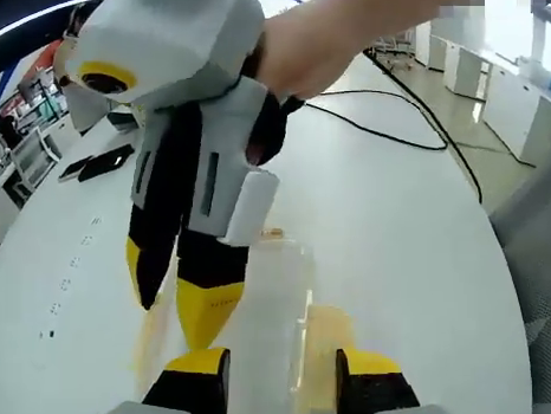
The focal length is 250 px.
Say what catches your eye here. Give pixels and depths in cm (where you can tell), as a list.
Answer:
- yellow latch (154, 327): 21.3 cm
- clear container (270, 356)

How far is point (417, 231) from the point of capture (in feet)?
0.817

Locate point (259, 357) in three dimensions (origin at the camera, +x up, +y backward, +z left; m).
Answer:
(-0.126, -0.183, 0.014)

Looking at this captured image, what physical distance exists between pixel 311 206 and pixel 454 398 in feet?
0.851

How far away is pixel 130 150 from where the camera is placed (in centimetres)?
51.2

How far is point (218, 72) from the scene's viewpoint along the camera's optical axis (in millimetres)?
78

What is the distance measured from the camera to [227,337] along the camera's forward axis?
199mm

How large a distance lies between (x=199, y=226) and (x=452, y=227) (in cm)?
28.1

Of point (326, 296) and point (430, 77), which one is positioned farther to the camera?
point (430, 77)

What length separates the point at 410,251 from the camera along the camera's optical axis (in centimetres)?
23.3

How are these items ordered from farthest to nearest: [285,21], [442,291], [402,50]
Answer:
1. [402,50]
2. [442,291]
3. [285,21]

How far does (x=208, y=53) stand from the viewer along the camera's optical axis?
0.228 ft

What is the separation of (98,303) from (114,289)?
31 mm

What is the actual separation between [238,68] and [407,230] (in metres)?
0.246

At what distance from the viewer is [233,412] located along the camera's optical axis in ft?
0.489

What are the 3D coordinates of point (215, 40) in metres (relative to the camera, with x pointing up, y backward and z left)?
(0.057, -0.070, 0.020)

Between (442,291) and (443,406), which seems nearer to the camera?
(443,406)

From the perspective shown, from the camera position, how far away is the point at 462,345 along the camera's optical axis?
0.151m
